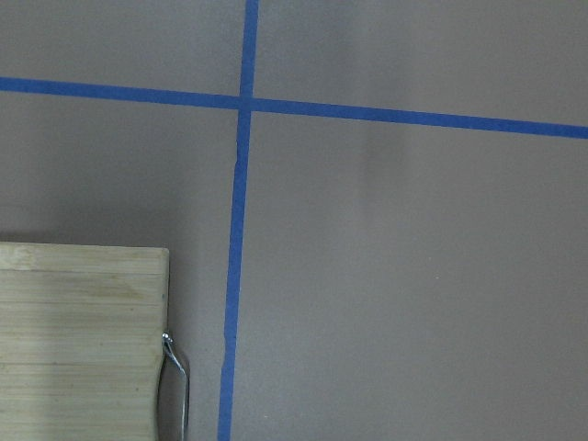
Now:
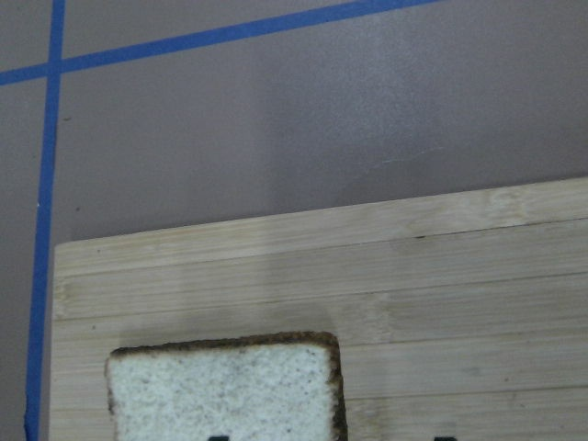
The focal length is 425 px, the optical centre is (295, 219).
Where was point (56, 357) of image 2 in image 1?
out of view
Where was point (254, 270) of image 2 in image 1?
out of view
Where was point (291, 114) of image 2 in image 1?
out of view
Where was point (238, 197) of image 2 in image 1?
out of view
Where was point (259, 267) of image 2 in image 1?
out of view
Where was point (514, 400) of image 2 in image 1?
[3, 369]
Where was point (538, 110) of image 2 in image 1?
[75, 192]
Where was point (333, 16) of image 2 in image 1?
out of view
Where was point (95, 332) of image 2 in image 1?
out of view
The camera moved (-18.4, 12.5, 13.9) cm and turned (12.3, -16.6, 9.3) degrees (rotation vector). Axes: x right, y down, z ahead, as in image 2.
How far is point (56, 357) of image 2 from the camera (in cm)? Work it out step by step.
Same point in image 1: out of view, so can't triangulate
Estimated depth ≈ 22.3 cm
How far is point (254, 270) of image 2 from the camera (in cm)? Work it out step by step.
Same point in image 1: out of view, so can't triangulate
Estimated depth ≈ 20.9 cm
